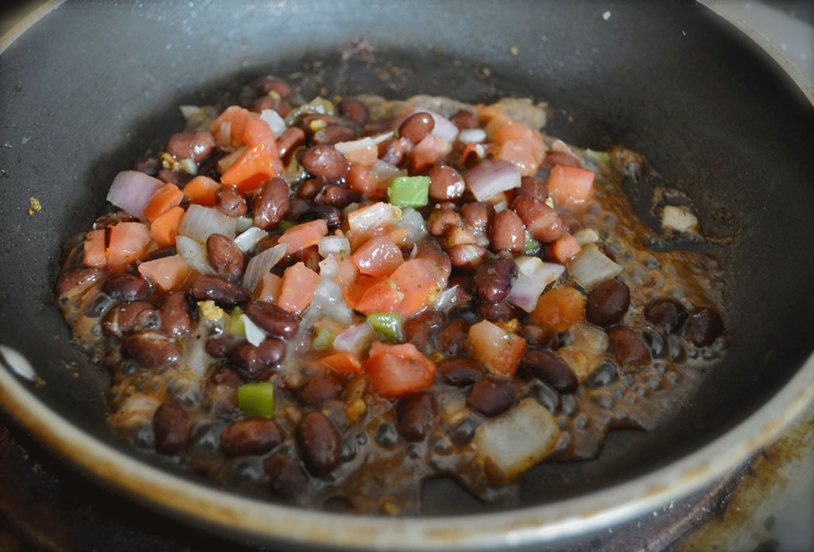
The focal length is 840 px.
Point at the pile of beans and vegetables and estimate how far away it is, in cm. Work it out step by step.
Location: (383, 297)
Edge pixels: (56, 291), (720, 306)
Size in the image = √((720 − 56)² + (306 − 291)²) = 664 px
Actual size ≈ 16.3 cm
Distance = focal length × actual size ÷ size in the image = 840 × 16.3 ÷ 664 = 20.6 cm
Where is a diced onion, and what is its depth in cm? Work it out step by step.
Location: (205, 223)
Edge pixels: (180, 221), (235, 226)
Size in the image = √((235 − 180)² + (226 − 221)²) = 55 px
Actual size ≈ 1.4 cm
Distance = focal length × actual size ÷ size in the image = 840 × 1.4 ÷ 55 = 21.4 cm
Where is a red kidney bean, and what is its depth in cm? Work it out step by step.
Location: (318, 444)
Edge pixels: (311, 412), (327, 475)
Size in the image = √((327 − 311)² + (475 − 412)²) = 65 px
Actual size ≈ 1.3 cm
Distance = focal length × actual size ÷ size in the image = 840 × 1.3 ÷ 65 = 16.8 cm
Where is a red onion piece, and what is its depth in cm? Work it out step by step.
Location: (133, 192)
Edge pixels: (107, 200), (163, 182)
Size in the image = √((163 − 107)² + (200 − 182)²) = 59 px
Actual size ≈ 1.6 cm
Distance = focal length × actual size ÷ size in the image = 840 × 1.6 ÷ 59 = 22.8 cm
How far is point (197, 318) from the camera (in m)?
0.202
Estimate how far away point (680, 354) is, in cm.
20.3
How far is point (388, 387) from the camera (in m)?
0.190
